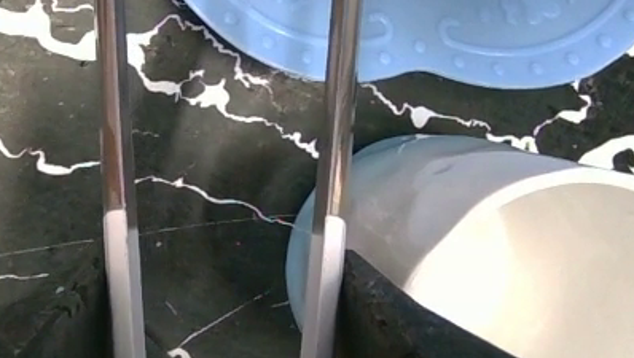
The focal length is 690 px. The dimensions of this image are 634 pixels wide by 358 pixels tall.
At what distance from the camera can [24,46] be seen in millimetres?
191

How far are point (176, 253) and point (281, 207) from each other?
37mm

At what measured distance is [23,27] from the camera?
7.48 inches

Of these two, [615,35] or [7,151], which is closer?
[7,151]

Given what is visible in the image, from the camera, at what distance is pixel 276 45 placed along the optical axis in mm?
192

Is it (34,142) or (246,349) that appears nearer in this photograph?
(34,142)

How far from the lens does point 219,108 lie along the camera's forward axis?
0.212 m

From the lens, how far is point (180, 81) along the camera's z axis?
0.679ft

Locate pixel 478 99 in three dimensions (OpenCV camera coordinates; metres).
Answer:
(0.053, -0.027, 0.239)

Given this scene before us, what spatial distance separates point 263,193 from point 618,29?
123mm

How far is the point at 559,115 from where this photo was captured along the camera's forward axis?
249 millimetres

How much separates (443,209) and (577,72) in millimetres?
98

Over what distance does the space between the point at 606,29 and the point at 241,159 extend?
0.400 ft

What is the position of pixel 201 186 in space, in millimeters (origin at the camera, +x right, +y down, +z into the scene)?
(-37, 3, 215)

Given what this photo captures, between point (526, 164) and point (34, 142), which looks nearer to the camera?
point (526, 164)

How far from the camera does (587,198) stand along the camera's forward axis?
169 millimetres

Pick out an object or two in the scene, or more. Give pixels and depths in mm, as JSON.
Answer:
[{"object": "white mug", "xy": [543, 284], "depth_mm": 215}]

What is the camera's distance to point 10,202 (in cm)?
19.7
